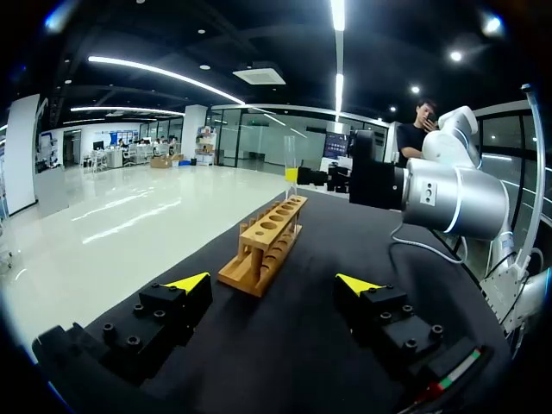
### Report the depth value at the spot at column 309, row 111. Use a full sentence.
The camera sees the spot at column 309, row 111 at a depth of 5459 millimetres.

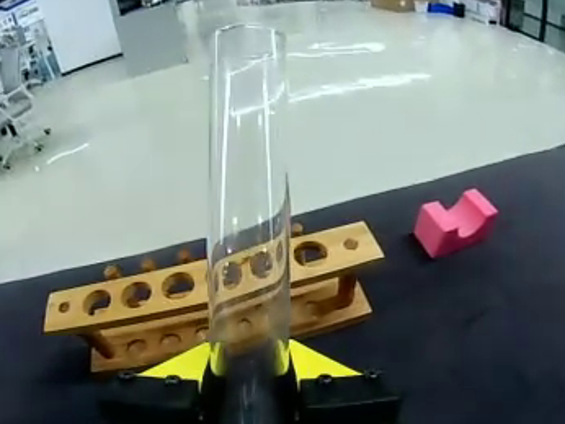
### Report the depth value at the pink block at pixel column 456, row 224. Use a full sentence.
The camera sees the pink block at pixel column 456, row 224 at a depth of 297 millimetres.

